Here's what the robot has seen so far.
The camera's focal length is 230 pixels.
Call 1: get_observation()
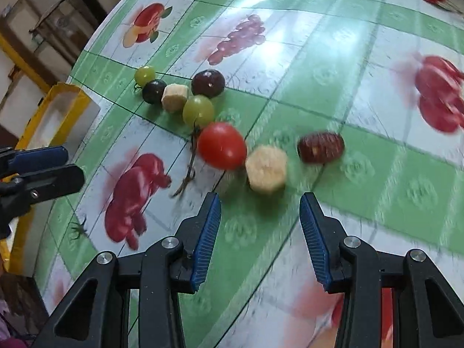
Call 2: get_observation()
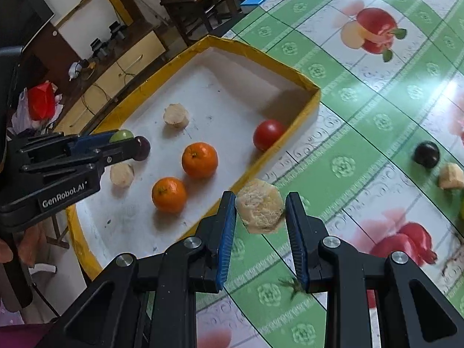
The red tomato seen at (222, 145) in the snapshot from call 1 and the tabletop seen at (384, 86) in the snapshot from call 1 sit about 5.3 inches from each other.
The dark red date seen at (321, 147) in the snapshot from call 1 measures 0.8 inches across.
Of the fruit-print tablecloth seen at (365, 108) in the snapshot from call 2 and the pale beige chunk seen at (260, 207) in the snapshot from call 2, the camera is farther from the fruit-print tablecloth.
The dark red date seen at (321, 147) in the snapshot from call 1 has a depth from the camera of 5.3 inches.
